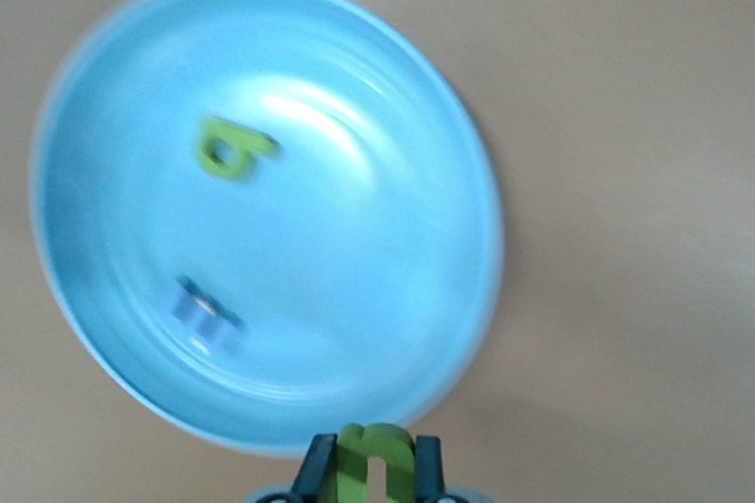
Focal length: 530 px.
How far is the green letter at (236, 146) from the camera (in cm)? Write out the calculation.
True size: about 2.4 cm
Edge pixels: (226, 179), (243, 126)
Size in the image = sqrt((243 - 226)^2 + (179 - 126)^2) = 56 px
Distance = focal length * true size / size in the image = 530 * 2.4 / 56 = 22.7 cm
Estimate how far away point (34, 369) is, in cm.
28.0
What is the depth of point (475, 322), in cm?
21.5
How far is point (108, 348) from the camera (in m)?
0.245
